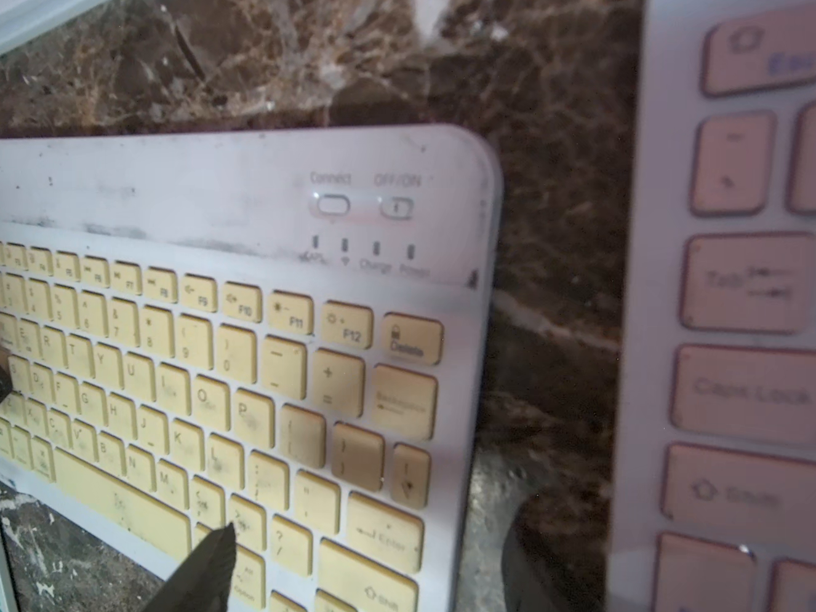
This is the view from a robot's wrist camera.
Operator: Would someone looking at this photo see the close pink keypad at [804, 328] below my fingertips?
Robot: Nope
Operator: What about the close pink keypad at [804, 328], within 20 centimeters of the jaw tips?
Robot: Yep
